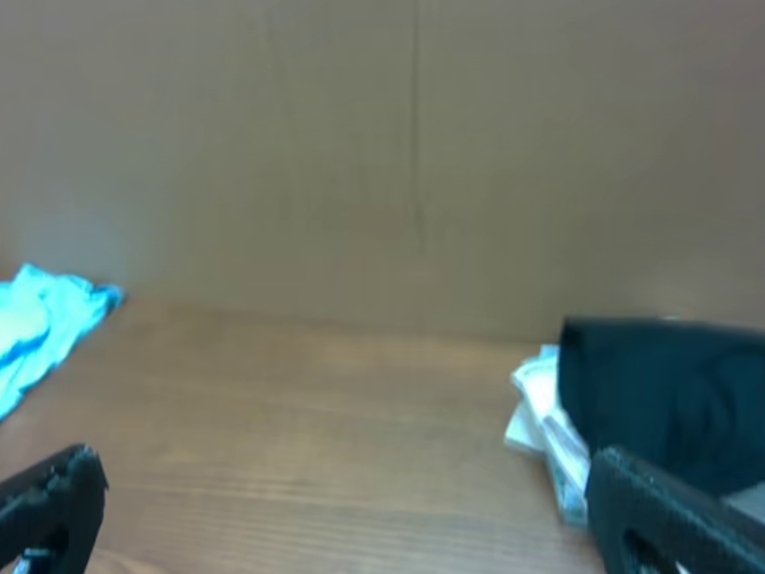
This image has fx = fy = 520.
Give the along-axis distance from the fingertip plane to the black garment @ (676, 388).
10.3 inches along the approach axis.
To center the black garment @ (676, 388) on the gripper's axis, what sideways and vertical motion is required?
Go 10.2 inches to the right and 6.7 inches down.
